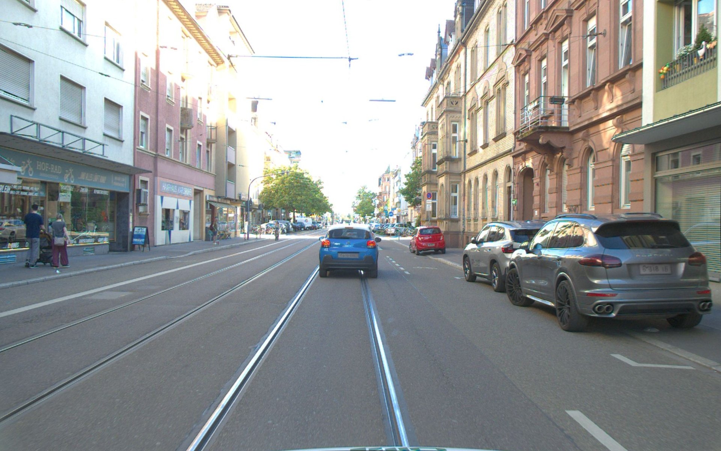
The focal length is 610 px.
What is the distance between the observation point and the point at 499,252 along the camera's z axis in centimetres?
1437

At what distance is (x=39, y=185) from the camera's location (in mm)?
22011

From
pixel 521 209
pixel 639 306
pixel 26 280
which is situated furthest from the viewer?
pixel 521 209

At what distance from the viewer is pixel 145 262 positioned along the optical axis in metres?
23.3

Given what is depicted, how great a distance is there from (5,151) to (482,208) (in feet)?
74.0

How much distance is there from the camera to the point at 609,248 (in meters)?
8.52

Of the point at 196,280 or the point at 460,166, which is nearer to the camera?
the point at 196,280

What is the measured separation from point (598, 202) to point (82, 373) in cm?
1494

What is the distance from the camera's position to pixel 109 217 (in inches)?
1067

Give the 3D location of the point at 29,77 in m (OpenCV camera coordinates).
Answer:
(-11.42, -4.66, 20.52)

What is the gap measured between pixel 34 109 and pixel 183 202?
18479 millimetres

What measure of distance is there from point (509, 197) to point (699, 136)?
15.9 metres

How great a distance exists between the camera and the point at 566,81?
21.0m

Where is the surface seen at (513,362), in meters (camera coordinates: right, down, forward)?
(1.66, 1.51, 6.83)

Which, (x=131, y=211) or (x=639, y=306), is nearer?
(x=639, y=306)

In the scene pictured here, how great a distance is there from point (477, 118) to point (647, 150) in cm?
2083

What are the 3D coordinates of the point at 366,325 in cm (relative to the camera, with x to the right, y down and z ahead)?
(0, 150, 923)

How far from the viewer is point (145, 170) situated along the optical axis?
3211 cm

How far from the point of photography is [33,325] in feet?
29.3

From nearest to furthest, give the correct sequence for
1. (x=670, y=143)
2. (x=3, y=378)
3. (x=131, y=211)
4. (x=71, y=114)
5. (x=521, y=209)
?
1. (x=3, y=378)
2. (x=670, y=143)
3. (x=71, y=114)
4. (x=521, y=209)
5. (x=131, y=211)

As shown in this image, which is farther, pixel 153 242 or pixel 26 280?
pixel 153 242

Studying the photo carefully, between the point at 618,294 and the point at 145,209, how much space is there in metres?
29.1

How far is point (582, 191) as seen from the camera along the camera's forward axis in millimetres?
18747
